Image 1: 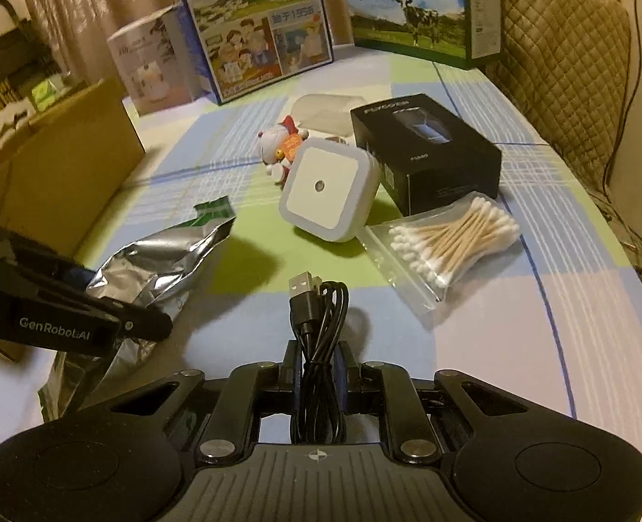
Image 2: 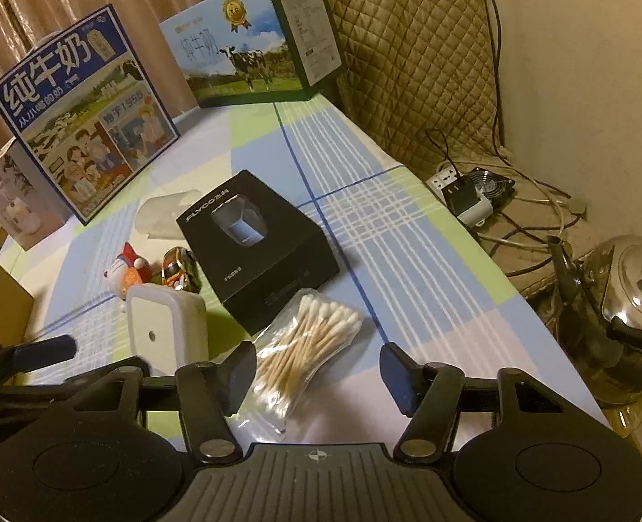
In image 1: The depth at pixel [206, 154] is 38.2 cm.
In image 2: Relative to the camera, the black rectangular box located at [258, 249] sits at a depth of 22.3 cm.
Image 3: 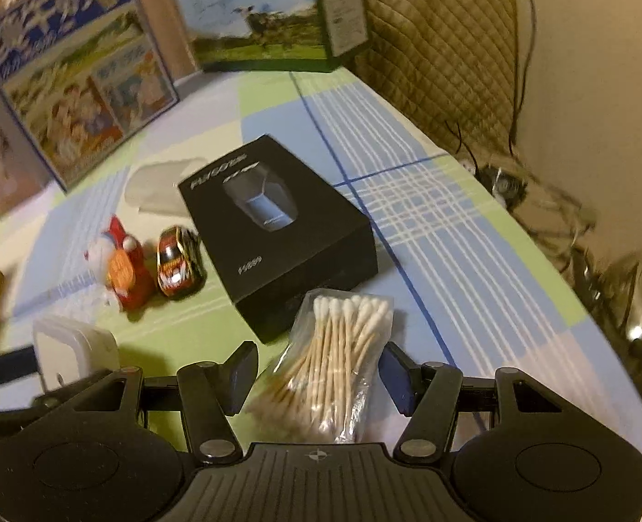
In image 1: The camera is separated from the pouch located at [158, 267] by 18.9 cm.
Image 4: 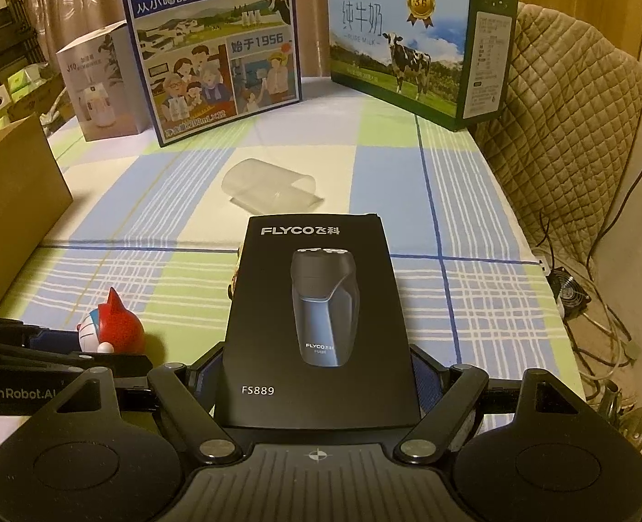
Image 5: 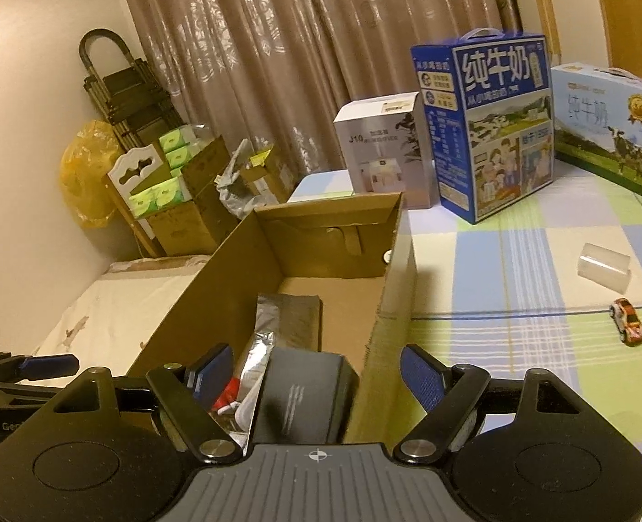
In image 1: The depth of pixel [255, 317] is 21.1 cm.
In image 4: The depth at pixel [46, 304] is 23.6 cm.
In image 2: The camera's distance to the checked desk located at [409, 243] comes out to 24.8 cm.
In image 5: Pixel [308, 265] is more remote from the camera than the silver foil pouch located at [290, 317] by 9.9 cm.
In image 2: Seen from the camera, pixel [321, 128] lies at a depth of 39.9 cm.
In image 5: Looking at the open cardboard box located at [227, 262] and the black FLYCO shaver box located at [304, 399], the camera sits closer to the black FLYCO shaver box.
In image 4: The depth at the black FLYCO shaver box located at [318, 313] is 13.4 cm.
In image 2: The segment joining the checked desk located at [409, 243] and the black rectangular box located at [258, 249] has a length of 11.0 cm.
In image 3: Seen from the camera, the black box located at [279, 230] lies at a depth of 17.7 cm.
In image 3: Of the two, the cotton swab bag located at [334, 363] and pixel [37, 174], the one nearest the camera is the cotton swab bag located at [334, 363].
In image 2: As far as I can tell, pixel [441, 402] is 7.2 cm from the camera.
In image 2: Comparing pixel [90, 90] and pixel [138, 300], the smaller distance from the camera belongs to pixel [138, 300].
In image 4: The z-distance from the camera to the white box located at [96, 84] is 39.0 cm.
